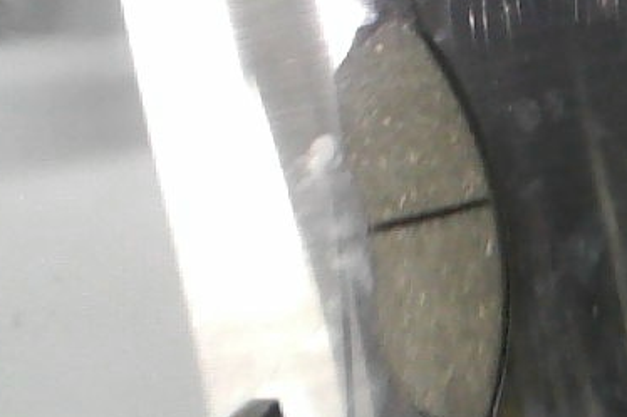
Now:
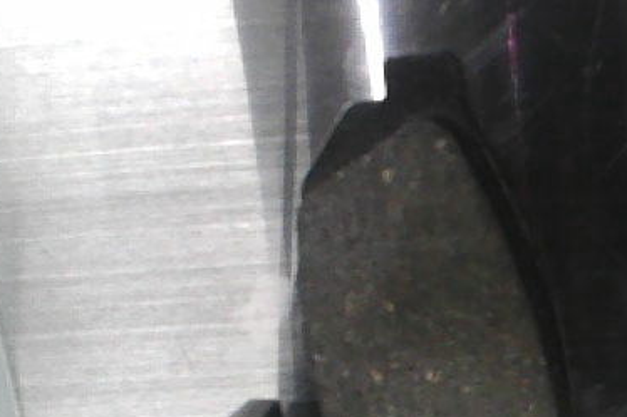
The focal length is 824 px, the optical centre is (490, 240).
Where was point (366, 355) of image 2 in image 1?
[376, 151]
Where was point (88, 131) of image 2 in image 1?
[214, 63]
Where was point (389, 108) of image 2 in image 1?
[378, 21]
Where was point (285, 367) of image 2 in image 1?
[332, 189]
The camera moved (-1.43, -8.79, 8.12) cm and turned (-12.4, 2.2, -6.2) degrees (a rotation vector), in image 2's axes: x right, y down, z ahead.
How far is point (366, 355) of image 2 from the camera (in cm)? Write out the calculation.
Same point in image 1: (376, 151)
Lens distortion: small
Corrected for the turn = (376, 151) rotated by (12.4, -2.2, 6.2) degrees = (358, -52)
Shift in y = -52 − 355 = -407 px
Pixels from centre = -52 − 240 = -292 px
Depth = (focal length × move down − pixels from centre × move ahead) / shift = (824 × (-8.79) − (-292) × 8.12) / (-407) = (-7242.96 − (-2371.04)) / (-407) = -4871.92 / (-407) = 12.0 cm
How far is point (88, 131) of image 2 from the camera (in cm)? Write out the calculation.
Same point in image 1: (214, 63)
Lens distortion: small
Corrected for the turn = (214, 63) rotated by (12.4, -2.2, 6.2) degrees = (188, -174)
Shift in y = -174 − 131 = -305 px
Pixels from centre = -174 − 240 = -414 px
Depth = (focal length × move down − pixels from centre × move ahead) / shift = (824 × (-8.79) − (-414) × 8.12) / (-305) = (-7242.96 − (-3361.68)) / (-305) = -3881.28 / (-305) = 12.7 cm
